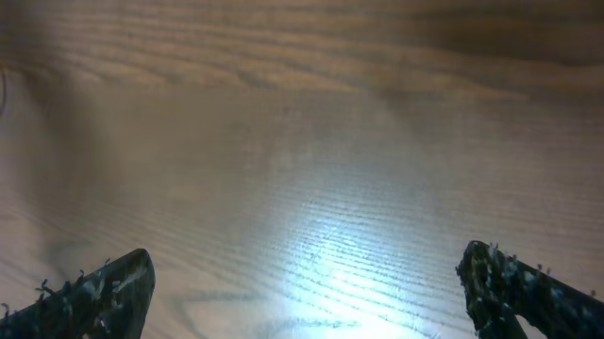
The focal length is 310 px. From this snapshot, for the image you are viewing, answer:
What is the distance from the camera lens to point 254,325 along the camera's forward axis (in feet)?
0.898

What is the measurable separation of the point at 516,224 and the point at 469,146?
0.190 feet

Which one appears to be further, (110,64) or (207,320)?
(110,64)

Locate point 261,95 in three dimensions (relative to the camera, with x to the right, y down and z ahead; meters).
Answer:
(-0.031, -0.060, 0.255)

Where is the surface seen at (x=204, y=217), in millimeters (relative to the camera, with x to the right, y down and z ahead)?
(-88, 46, 285)

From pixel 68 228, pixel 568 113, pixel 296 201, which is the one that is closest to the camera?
pixel 568 113

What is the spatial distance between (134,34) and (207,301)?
271 millimetres

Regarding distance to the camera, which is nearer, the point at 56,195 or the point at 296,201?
the point at 296,201

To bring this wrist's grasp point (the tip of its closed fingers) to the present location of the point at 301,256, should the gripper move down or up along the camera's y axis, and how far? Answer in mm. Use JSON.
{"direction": "down", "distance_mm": 38}

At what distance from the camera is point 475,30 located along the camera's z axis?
196mm

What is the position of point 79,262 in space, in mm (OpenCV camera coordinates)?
(-257, 111, 356)

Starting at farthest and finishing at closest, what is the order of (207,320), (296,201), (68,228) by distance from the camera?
(68,228) → (207,320) → (296,201)

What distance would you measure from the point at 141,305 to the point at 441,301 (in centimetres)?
20.1

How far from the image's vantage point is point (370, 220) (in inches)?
9.04

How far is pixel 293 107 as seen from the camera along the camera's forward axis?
24.5 centimetres

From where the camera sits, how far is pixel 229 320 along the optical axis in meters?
0.283

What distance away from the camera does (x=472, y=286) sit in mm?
89

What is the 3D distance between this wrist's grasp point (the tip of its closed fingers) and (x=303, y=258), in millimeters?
162

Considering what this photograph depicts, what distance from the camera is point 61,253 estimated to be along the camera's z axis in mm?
367

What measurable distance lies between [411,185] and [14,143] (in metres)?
0.473

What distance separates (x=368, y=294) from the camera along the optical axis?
23.4 centimetres

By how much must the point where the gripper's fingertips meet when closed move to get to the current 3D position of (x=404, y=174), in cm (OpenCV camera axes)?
(7.5, -3.0, 12.4)

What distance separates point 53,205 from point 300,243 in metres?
0.319

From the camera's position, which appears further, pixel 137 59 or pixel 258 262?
pixel 137 59

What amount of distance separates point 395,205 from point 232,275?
159 mm

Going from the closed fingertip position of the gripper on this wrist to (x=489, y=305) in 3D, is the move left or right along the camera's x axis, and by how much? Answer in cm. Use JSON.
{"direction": "right", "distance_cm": 5.1}

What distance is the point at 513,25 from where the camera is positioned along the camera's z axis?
0.189 m
